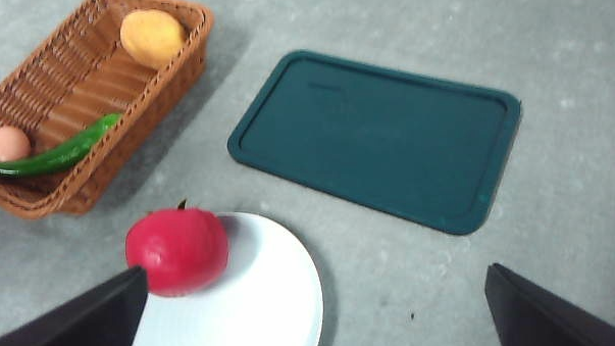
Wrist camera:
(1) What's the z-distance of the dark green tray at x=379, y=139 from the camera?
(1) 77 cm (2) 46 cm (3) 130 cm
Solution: (2)
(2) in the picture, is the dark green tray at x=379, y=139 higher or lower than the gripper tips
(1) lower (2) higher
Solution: (2)
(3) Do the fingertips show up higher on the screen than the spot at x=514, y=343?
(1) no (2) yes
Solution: (2)
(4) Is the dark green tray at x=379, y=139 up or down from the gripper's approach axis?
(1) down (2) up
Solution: (1)
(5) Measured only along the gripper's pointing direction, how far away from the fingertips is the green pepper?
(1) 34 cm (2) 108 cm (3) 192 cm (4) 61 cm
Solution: (1)
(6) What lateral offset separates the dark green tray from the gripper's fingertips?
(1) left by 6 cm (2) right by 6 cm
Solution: (2)
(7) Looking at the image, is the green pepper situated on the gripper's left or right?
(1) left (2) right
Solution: (1)
